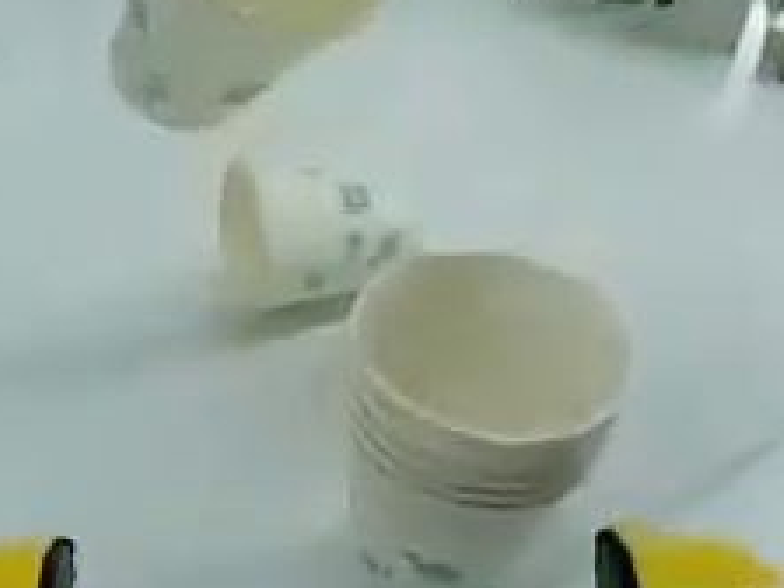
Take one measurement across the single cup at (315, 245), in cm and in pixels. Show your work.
True span ≈ 5.9 cm
Endpoints: (315, 169), (315, 302)
Span in the image = 302 - 169 = 133 px
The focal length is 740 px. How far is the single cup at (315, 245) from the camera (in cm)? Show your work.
Distance from the camera = focal length * true span / span in the image = 740 * 5.9 / 133 = 32.8 cm
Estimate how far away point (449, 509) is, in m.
0.171
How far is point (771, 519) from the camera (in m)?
0.247
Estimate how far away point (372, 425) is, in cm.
17.2
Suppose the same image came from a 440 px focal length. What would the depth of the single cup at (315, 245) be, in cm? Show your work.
Distance from the camera = focal length * true span / span in the image = 440 * 5.9 / 133 = 19.5 cm
